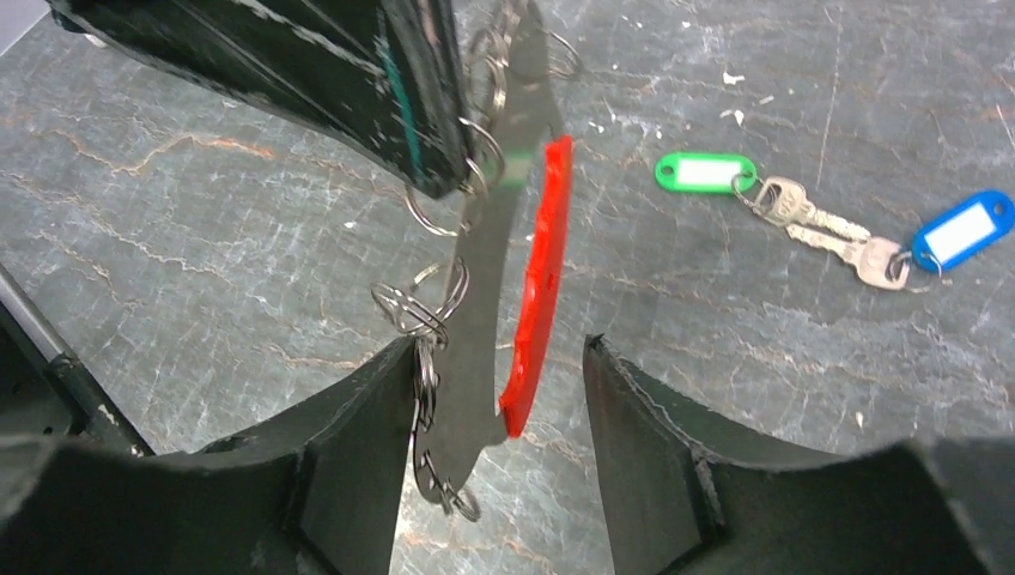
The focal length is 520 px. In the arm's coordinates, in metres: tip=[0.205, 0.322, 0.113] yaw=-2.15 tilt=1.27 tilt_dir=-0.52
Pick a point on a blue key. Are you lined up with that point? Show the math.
Blue key: pixel (974, 224)
Going straight down, the gripper lands at: (499, 347)
Error right in the image ≈ 0.195 m
Error up in the image ≈ 0.071 m
Image right, in the arm's axes = (cos(yaw), sin(yaw)) = (cos(-2.15), sin(-2.15)) = (-0.547, -0.837)
Image up, in the arm's axes = (-sin(yaw), cos(yaw)) = (0.837, -0.547)
Move = error right × image right + error up × image up = 0.195 × (-0.547, -0.837) + 0.071 × (0.837, -0.547) = (-0.047, -0.202) m
Goal = tip + move = (0.205, 0.322) + (-0.047, -0.202) = (0.158, 0.120) m
Distance to move = √((-0.047)² + (-0.202)²) = 0.207 m
Lined up (within 0.02 m)? 0.207 ≥ 0.02, so no
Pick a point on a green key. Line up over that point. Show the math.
Green key: pixel (692, 173)
Going straight down, the gripper lands at: (499, 347)
Error right in the image ≈ 0.081 m
Error up in the image ≈ 0.112 m
Image right, in the arm's axes = (cos(yaw), sin(yaw)) = (cos(-2.15), sin(-2.15)) = (-0.547, -0.837)
Image up, in the arm's axes = (-sin(yaw), cos(yaw)) = (0.837, -0.547)
Move = error right × image right + error up × image up = 0.081 × (-0.547, -0.837) + 0.112 × (0.837, -0.547) = (0.049, -0.129) m
Goal = tip + move = (0.205, 0.322) + (0.049, -0.129) = (0.254, 0.193) m
Distance to move = √(0.049² + (-0.129)²) = 0.138 m
Lined up already (within 0.02 m)? 0.138 ≥ 0.02, so no
